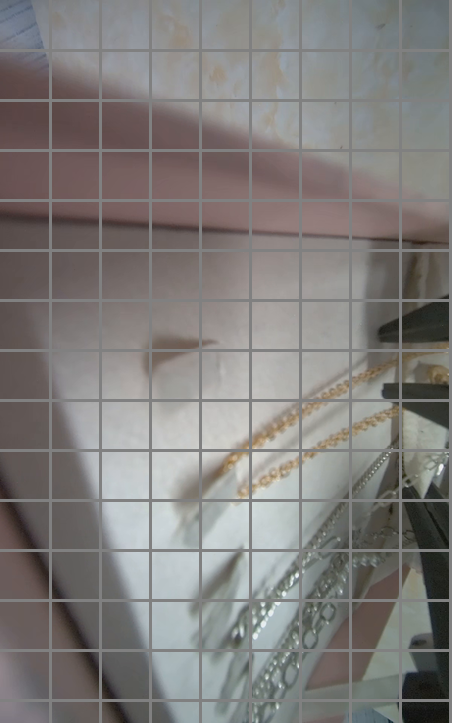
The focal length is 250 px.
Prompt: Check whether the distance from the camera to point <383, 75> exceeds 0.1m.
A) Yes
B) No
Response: A) Yes

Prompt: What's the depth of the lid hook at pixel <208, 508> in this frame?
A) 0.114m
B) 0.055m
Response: B) 0.055m

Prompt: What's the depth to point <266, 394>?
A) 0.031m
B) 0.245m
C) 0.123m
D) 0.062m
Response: D) 0.062m

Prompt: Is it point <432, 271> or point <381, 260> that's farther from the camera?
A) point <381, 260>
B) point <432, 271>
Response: B) point <432, 271>

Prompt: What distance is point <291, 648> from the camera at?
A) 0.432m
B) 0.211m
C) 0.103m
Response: C) 0.103m

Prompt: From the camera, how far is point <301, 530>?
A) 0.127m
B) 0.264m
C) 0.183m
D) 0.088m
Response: D) 0.088m

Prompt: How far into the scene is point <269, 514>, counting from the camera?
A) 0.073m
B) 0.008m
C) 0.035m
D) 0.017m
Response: A) 0.073m

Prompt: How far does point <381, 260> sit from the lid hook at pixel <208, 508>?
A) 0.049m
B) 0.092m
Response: B) 0.092m

